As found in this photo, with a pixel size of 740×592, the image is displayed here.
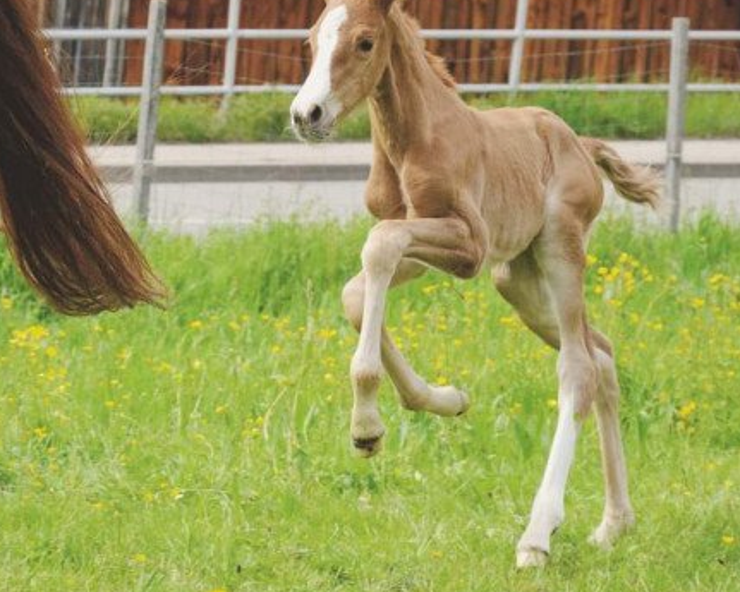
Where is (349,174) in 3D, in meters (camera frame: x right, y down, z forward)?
(-0.13, -0.79, 25.30)

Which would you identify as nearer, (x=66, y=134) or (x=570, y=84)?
(x=66, y=134)

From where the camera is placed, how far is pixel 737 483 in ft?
38.0

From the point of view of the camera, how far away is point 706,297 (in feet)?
51.1

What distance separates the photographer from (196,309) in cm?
1553

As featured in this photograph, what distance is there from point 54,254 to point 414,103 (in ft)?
2.80

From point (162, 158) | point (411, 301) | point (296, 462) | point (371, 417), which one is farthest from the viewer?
point (162, 158)

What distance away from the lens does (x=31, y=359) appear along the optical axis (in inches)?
535

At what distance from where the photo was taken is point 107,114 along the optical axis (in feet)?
69.8

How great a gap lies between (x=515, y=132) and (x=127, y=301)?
1.29 metres

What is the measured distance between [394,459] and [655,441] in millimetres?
1135

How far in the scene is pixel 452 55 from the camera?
1326 inches

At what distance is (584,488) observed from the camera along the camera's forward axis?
11.7 meters

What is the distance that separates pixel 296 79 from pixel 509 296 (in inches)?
842

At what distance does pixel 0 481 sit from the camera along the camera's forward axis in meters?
11.5

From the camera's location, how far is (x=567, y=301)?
968cm

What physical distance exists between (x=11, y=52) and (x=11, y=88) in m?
0.08

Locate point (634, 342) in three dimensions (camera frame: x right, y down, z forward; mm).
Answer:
(939, 165, 13900)

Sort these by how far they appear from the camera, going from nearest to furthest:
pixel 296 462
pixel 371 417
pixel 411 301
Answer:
pixel 371 417 → pixel 296 462 → pixel 411 301

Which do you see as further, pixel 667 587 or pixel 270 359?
pixel 270 359

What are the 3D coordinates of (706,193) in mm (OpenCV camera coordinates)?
(2120, -649, 24631)

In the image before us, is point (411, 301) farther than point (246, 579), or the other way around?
point (411, 301)

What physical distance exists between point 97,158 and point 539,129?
131cm
